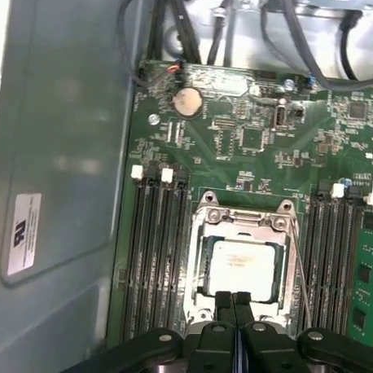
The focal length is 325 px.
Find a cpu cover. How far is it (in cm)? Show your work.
Location: (245, 220)
Opposite edges: (189, 256), (296, 266)
Apparent size = sqrt((296 - 189)^2 + (266 - 256)^2) = 107 px
Real size ≈ 7.6 cm
Distance = focal length * real size / apparent size = 325 * 7.6 / 107 = 23.1 cm
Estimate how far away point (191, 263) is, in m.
0.230
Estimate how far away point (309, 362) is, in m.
0.103
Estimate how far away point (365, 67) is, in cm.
24.8
